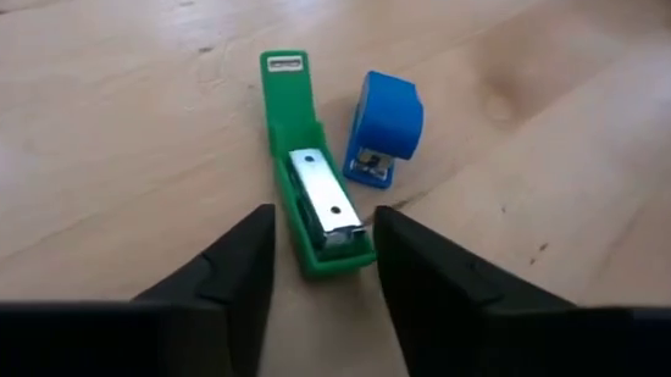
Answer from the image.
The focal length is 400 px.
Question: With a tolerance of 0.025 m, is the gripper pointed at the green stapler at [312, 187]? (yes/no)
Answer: Yes

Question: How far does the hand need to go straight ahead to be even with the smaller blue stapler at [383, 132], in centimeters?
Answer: Roughly 1.3 cm

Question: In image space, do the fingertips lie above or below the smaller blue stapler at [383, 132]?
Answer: Below

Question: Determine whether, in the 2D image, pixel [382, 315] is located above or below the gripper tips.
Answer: Below

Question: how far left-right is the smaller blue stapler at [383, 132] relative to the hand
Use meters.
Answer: 0.016 m right

